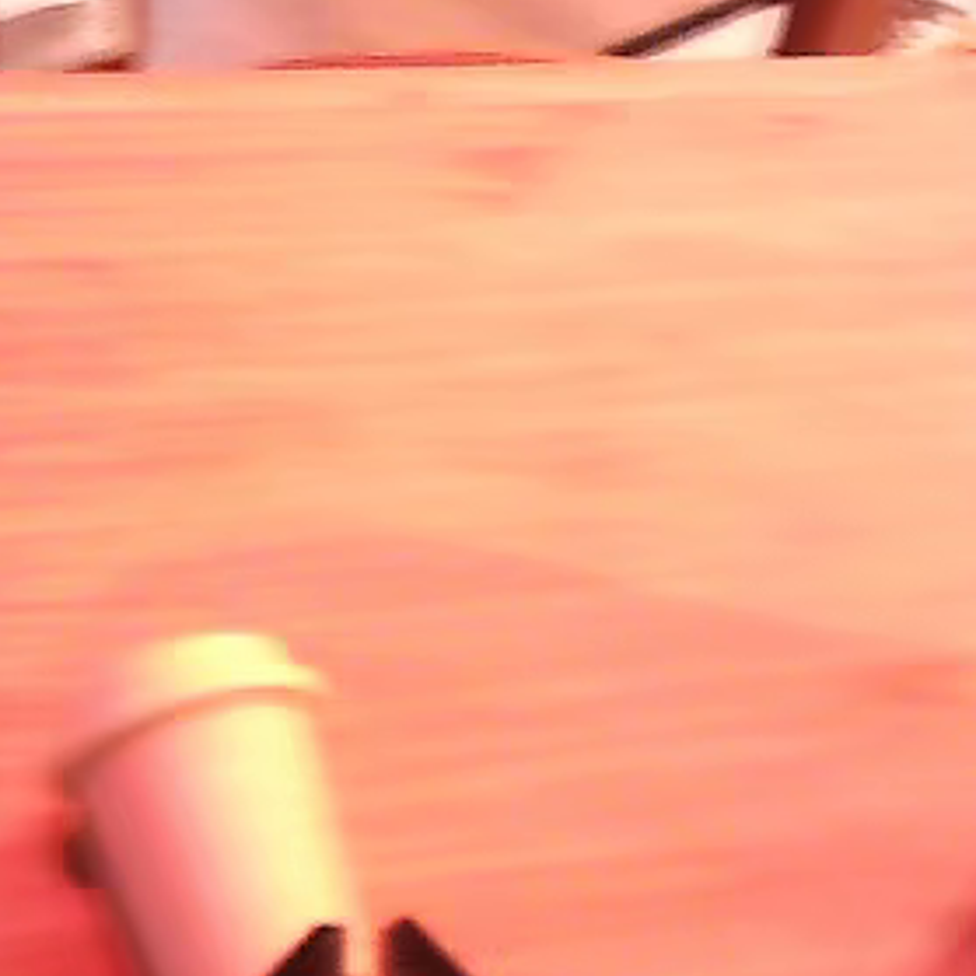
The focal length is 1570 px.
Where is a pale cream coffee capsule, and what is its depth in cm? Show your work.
Position in the image: (190, 767)
Edges: (101, 872), (327, 777)
Apparent size = sqrt((327 - 101)^2 + (872 - 777)^2) = 245 px
Real size: about 3.0 cm
Distance = focal length * real size / apparent size = 1570 * 3.0 / 245 = 19.2 cm
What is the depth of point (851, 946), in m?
0.219
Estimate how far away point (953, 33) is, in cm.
162.4
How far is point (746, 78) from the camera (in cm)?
33.5
